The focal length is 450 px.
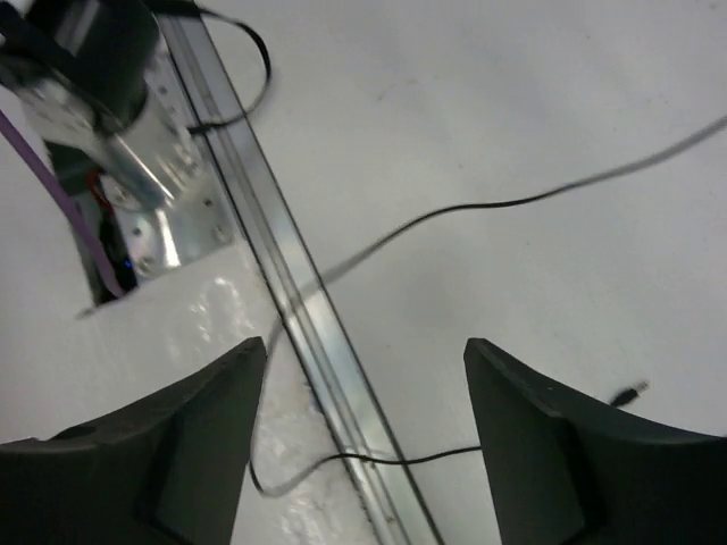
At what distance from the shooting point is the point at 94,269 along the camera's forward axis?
0.35 meters

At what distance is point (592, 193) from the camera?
0.37m

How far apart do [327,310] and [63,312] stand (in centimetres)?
20.5

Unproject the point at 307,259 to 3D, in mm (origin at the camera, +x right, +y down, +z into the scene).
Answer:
(-49, -13, 354)

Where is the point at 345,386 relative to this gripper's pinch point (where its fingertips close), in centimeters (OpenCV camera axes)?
(-1.5, 5.8, 17.8)

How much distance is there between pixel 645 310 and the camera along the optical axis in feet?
1.12

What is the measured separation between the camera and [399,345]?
33.5 centimetres

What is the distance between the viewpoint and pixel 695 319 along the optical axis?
338 millimetres

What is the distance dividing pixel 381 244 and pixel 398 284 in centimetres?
3.5

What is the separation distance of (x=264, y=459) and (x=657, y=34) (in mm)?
503

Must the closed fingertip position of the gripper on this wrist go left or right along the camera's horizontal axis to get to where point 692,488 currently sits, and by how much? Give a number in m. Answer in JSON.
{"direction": "right", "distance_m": 0.038}

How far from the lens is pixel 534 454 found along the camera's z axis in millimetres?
86

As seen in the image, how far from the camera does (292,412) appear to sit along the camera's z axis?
32.1 cm

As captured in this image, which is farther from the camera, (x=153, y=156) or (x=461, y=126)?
(x=461, y=126)

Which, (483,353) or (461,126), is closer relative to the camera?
(483,353)

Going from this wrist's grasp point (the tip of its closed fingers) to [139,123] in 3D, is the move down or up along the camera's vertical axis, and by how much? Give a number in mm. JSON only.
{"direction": "up", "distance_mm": 126}

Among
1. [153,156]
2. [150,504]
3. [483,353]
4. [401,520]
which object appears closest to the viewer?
[150,504]

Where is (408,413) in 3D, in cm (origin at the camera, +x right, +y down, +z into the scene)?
(2.8, 10.0, 32.2)

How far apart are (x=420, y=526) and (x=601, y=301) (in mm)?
213

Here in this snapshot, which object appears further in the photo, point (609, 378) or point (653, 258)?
point (653, 258)

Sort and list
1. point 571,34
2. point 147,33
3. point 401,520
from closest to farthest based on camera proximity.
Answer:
point 147,33 → point 401,520 → point 571,34

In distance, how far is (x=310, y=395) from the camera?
0.32 meters

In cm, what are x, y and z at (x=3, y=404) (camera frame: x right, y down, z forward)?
(-26.7, 9.5, 32.4)

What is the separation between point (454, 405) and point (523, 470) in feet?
0.78

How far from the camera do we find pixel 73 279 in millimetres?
349

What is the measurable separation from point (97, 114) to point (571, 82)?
377 millimetres

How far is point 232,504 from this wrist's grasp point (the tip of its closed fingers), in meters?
0.06
